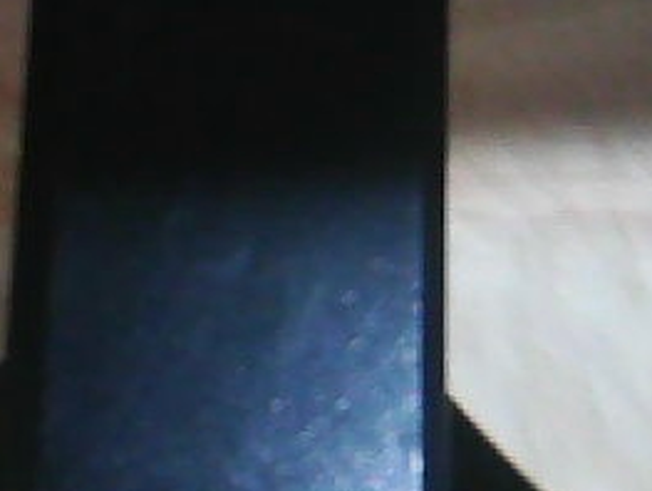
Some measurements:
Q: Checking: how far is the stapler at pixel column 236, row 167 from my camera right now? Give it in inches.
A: I'd say 3.4 in.
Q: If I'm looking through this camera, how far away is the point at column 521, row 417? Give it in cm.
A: It's about 16.7 cm away.
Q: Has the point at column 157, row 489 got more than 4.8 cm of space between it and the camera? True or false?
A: True.
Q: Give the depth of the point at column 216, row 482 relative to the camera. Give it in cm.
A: 7.6 cm or so.
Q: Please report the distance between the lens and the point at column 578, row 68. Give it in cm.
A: Depth: 18.7 cm.
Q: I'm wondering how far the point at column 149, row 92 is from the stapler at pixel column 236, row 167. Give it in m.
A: Somewhere around 0.008 m.
